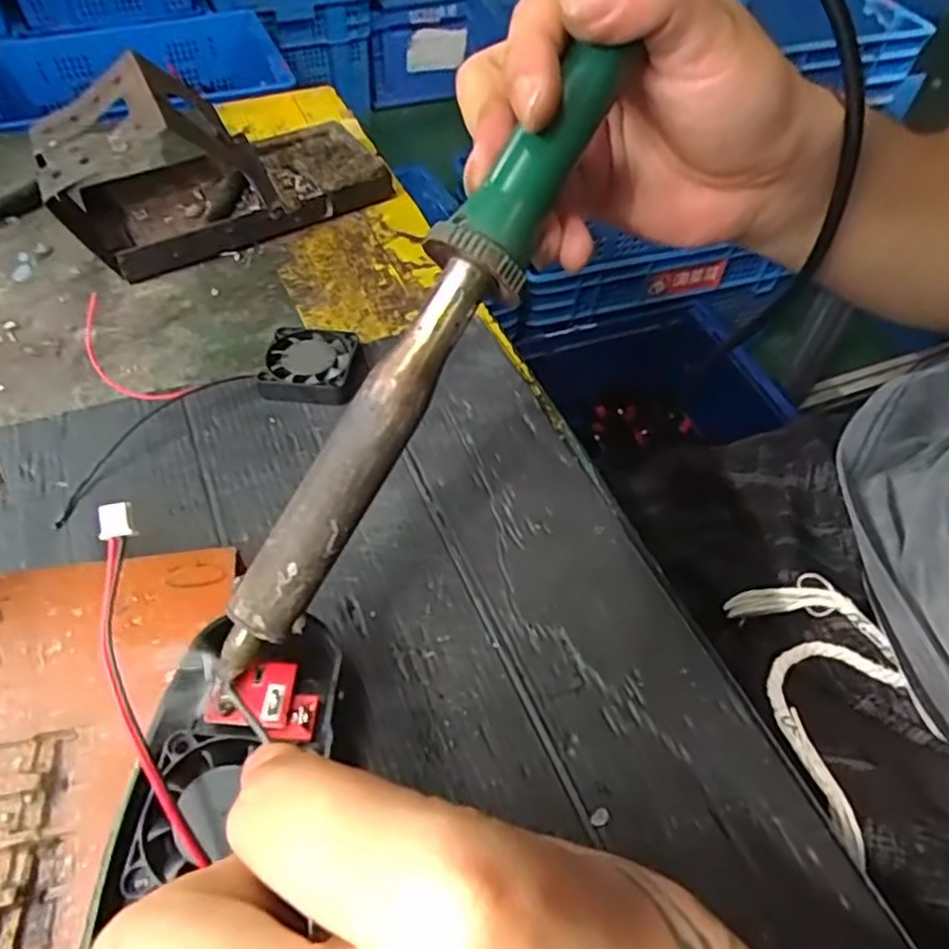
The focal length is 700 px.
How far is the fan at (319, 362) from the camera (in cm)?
32.6
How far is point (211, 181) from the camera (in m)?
0.342
